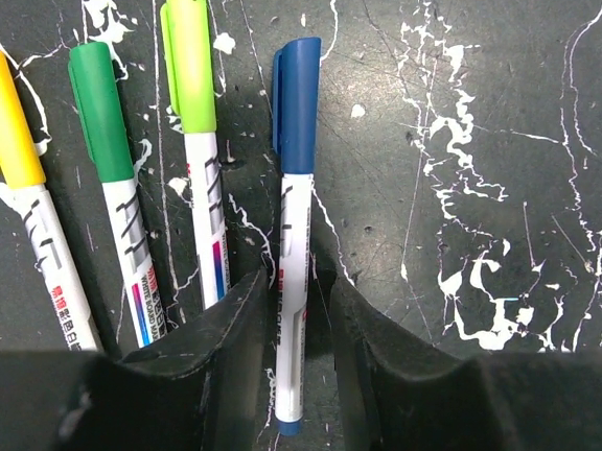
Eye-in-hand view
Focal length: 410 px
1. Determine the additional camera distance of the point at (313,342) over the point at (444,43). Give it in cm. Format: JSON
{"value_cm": 2.4}
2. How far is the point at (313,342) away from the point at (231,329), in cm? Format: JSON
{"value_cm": 7.3}
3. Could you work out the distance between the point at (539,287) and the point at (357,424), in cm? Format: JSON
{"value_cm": 11.5}
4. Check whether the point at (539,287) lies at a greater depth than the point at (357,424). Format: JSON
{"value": true}
